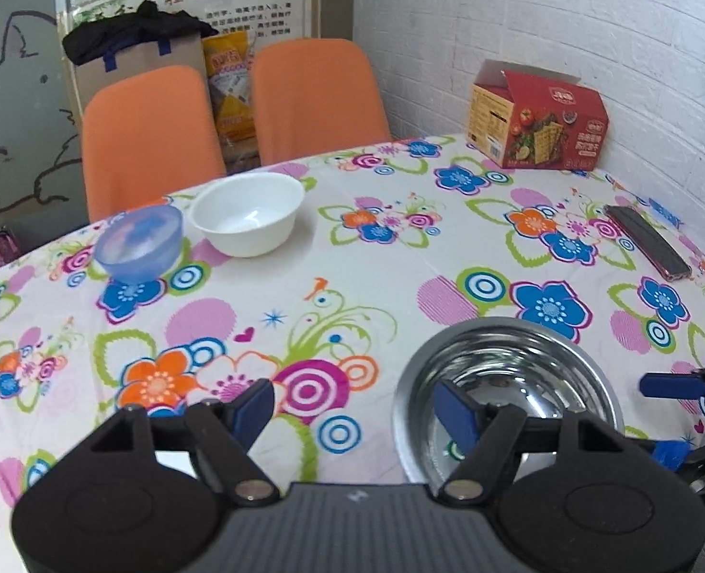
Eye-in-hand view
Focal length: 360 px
What is the depth value of the spot at pixel (407,328)?
a) 0.51 meters
b) 0.08 meters
c) 0.15 meters
d) 0.28 meters
d)
Is the spot at pixel (380,430) nearer to the camera than the spot at pixel (441,222), or the other way round?
a) the spot at pixel (441,222)
b) the spot at pixel (380,430)
b)
What depth does the camera see the spot at pixel (597,315) at?
a) 0.60 meters
b) 1.29 meters
c) 0.28 meters
d) 2.77 meters
c)
